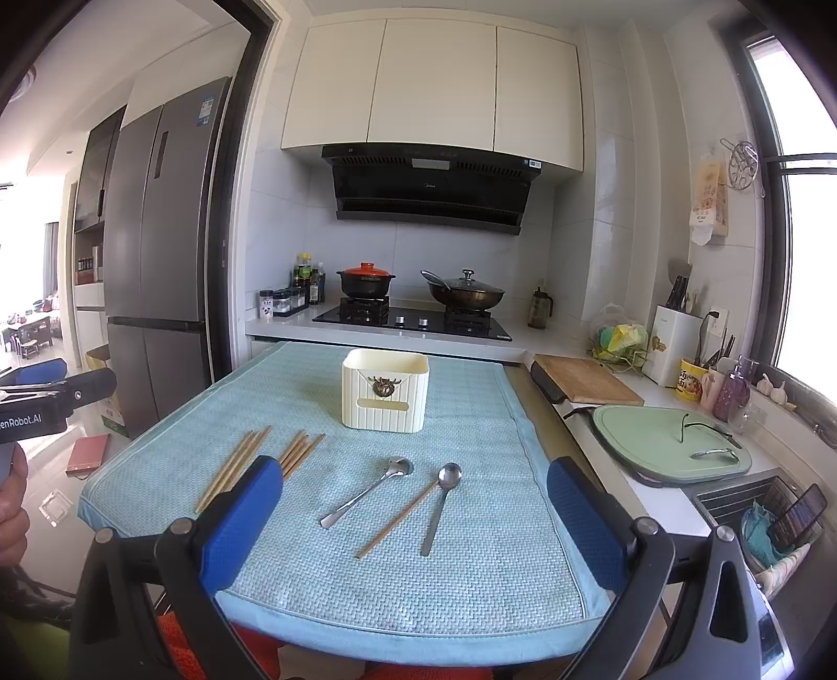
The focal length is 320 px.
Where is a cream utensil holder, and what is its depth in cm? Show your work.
Pixel: (385, 390)
Edges: (342, 387), (426, 394)
Size in the image = sqrt((426 - 342)**2 + (394 - 387)**2) = 84 px
Actual size ~ 15.6 cm
Distance = focal length * actual size / size in the image = 320 * 15.6 / 84 = 59.4 cm
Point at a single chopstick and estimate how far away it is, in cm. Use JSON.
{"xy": [398, 518], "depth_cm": 39.7}
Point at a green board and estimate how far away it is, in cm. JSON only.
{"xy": [670, 445], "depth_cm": 45.0}
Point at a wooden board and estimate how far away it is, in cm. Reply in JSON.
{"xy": [586, 380], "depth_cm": 74.1}
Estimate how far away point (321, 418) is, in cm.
63.3
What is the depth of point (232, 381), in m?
0.74
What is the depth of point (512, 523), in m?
0.40
